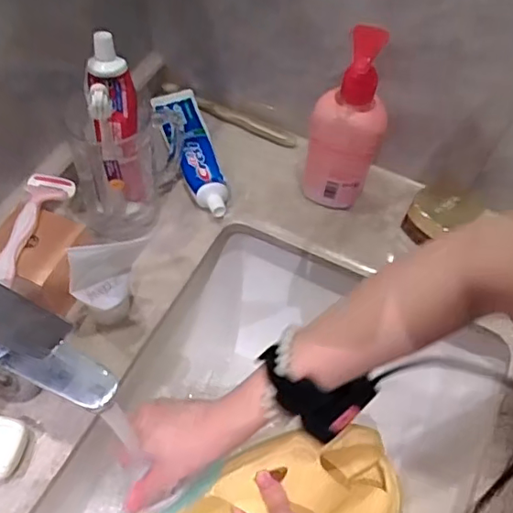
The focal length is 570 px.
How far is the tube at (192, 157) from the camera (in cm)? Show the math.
Endpoints: (170, 93), (218, 218)
Actual size ~ 14.7 cm
Apparent size = sqrt((218 - 170)**2 + (218 - 93)**2) = 134 px
Distance = focal length * actual size / apparent size = 570 * 14.7 / 134 = 62.5 cm
